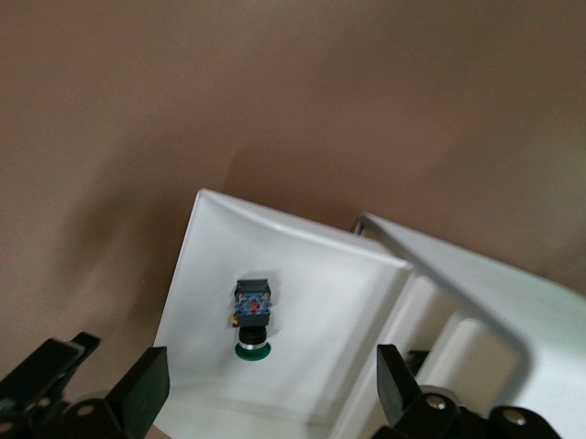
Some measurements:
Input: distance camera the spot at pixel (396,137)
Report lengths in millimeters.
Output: 434 mm.
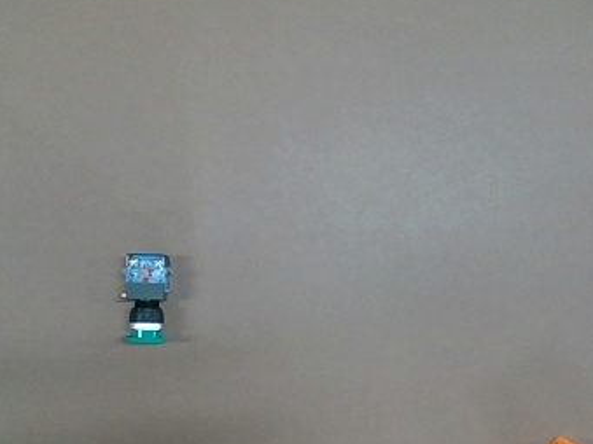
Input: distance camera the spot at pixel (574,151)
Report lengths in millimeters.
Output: 617 mm.
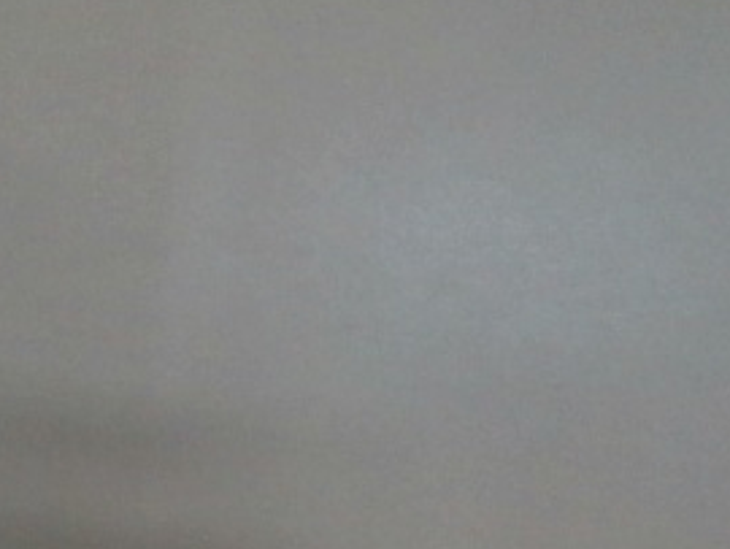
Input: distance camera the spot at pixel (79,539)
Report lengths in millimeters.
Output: 576 mm.
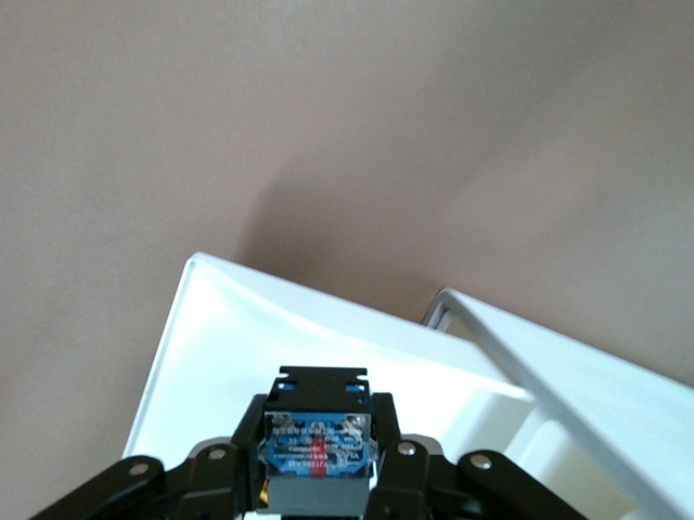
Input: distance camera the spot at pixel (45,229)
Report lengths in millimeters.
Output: 295 mm.
